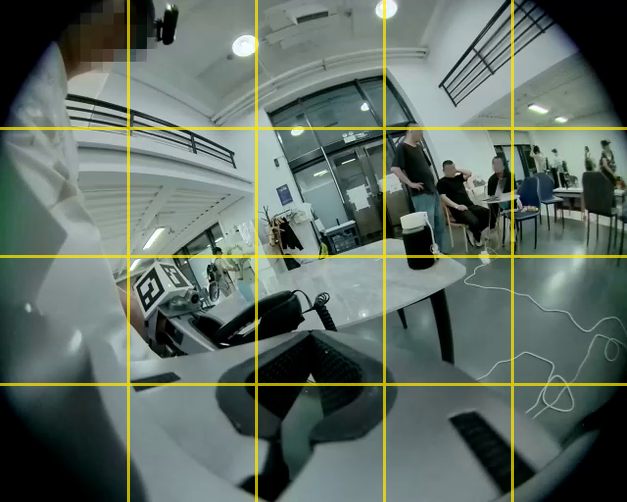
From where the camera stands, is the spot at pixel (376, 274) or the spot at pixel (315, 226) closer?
The spot at pixel (376, 274).
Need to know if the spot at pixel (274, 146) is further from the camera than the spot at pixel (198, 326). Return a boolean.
True
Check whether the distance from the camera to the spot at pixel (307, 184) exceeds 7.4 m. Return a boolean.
False
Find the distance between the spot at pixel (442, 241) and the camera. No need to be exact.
1.5 m.
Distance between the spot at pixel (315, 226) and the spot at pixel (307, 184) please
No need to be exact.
1.0 m.
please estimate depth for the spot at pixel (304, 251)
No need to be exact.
3.3 m.
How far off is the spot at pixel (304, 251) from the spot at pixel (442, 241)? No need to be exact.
2.5 m.
